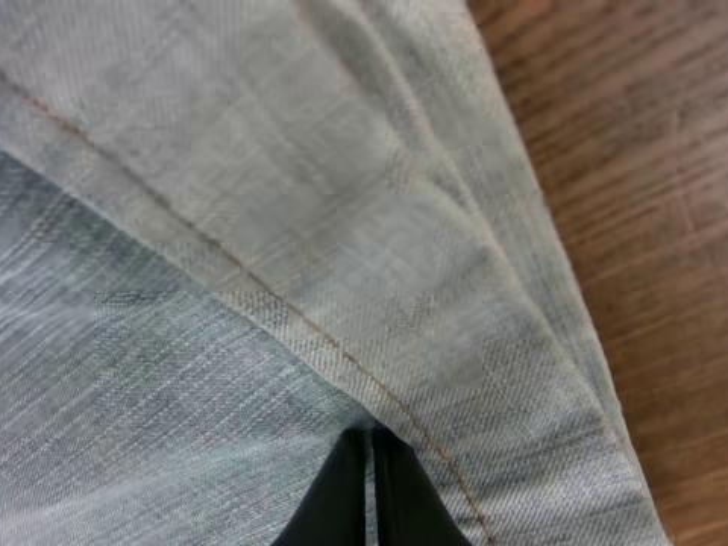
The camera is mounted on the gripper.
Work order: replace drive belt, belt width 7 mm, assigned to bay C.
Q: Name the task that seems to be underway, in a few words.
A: Handling or folding denim clothing
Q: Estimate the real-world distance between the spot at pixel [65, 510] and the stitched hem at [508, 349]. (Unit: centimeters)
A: 9.9
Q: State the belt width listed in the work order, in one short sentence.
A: The listed belt width is 7 mm.
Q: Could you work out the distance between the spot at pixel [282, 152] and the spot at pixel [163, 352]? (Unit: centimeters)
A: 4.2
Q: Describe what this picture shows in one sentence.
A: Two dark gripper tips meet at the edge of a stitched fold of faded blue-grey denim lying on a brown wooden surface.
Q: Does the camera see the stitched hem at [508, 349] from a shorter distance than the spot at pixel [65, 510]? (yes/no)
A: Yes.
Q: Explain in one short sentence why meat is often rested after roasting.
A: Resting lets the meat hold on to more of its juices when it is cut.
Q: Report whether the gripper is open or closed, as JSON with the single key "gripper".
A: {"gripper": "closed"}
